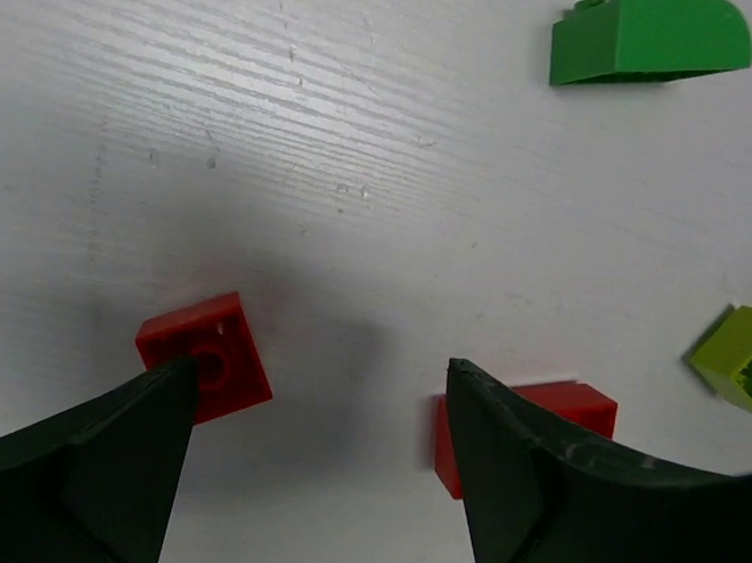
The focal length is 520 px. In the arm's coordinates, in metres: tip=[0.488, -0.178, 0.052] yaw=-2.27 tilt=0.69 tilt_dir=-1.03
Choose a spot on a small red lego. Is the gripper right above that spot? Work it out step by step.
Small red lego: pixel (206, 359)
Going straight down, the gripper lands at: (298, 335)
Error right in the picture ≈ -0.031 m
Error up in the picture ≈ 0.001 m
Picture right, in the arm's axes = (cos(yaw), sin(yaw)) = (cos(-2.27), sin(-2.27)) = (-0.644, -0.765)
Picture up, in the arm's axes = (-sin(yaw), cos(yaw)) = (0.765, -0.644)
Move = error right × picture right + error up × picture up = -0.031 × (-0.644, -0.765) + 0.001 × (0.765, -0.644) = (0.021, 0.023) m
Goal = tip + move = (0.488, -0.178) + (0.021, 0.023) = (0.509, -0.155) m
Length of the move = √(0.021² + 0.023²) = 0.031 m
Lined up (within 0.02 m)? 0.031 ≥ 0.02, so no
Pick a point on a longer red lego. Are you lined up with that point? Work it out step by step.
Longer red lego: pixel (574, 401)
Going straight down, the gripper lands at: (298, 335)
Error right in the picture ≈ 0.100 m
Error up in the picture ≈ -0.027 m
Picture right, in the arm's axes = (cos(yaw), sin(yaw)) = (cos(-2.27), sin(-2.27)) = (-0.644, -0.765)
Picture up, in the arm's axes = (-sin(yaw), cos(yaw)) = (0.765, -0.644)
Move = error right × picture right + error up × picture up = 0.100 × (-0.644, -0.765) + (-0.027) × (0.765, -0.644) = (-0.085, -0.059) m
Goal = tip + move = (0.488, -0.178) + (-0.085, -0.059) = (0.403, -0.237) m
Length of the move = √((-0.085)² + (-0.059)²) = 0.103 m
Lined up (within 0.02 m)? 0.103 ≥ 0.02, so no
